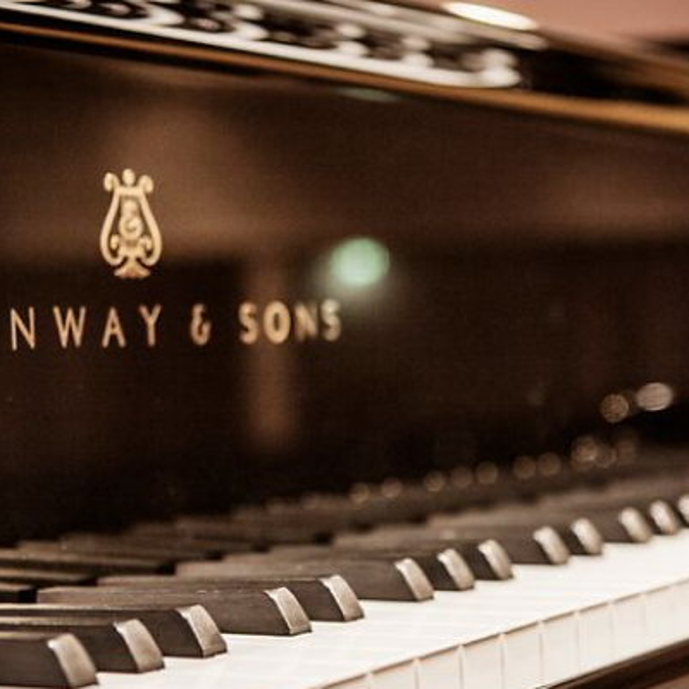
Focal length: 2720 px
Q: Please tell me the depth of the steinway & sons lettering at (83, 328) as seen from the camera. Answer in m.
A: 1.019
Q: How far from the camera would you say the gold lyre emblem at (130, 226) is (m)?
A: 1.046
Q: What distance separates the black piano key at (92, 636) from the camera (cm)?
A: 80.8
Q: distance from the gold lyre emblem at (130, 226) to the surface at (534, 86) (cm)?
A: 27.8
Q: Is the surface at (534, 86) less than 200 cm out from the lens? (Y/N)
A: Y
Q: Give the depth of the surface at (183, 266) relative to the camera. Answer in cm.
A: 106.7
